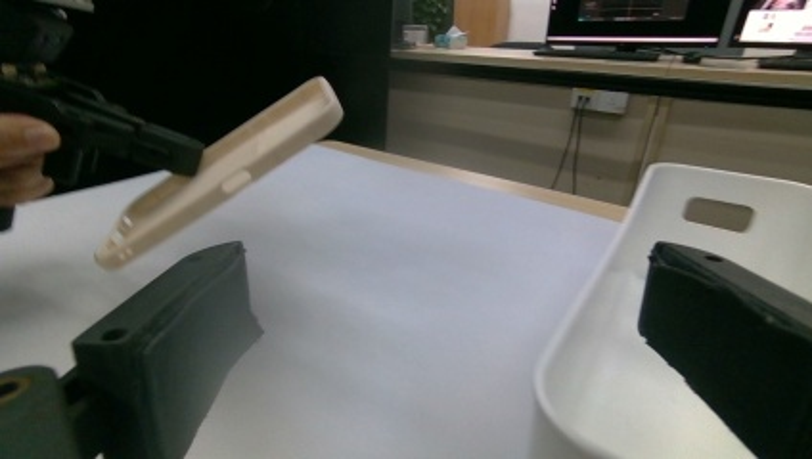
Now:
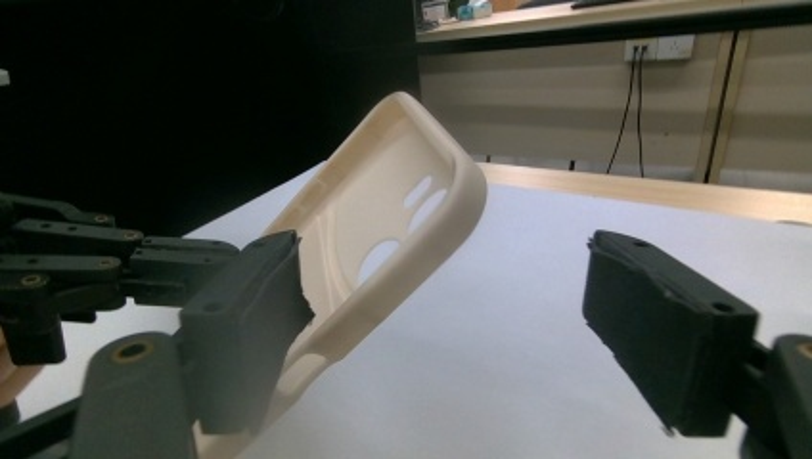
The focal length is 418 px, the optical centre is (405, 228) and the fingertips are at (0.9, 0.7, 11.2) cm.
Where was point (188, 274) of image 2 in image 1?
[173, 148]
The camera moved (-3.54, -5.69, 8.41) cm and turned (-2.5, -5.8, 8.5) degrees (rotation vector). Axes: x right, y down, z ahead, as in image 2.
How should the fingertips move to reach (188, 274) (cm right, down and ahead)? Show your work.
Same point in image 1: (173, 148)
Lens distortion: small
Corrected for the turn = (173, 148) rotated by (2.5, 5.8, -8.5) degrees = (214, 164)
Shift in y = 164 - 274 = -110 px
Pixels from centre = 164 - 228 = -64 px
Depth = (focal length × move down - pixels from centre × move ahead) / shift = (418 × (-5.69) - (-64) × 8.41) / (-110) = (-2378.42 - (-538.24)) / (-110) = -1840.18 / (-110) = 16.7 cm
Right of the camera = (x - centre x) × depth / focal length = (188 - 405) × 16.7 / 418 = -8.7 cm
Down from the camera = (y - centre y) × depth / focal length = (274 - 228) × 16.7 / 418 = 1.8 cm
Offset = (right, down, depth) - fingertips = (-8.7, 1.8, 16.7) - (0.9, 0.7, 11.2) = (-9.6, 1.1, 5.5) cm
Between the fingers? no
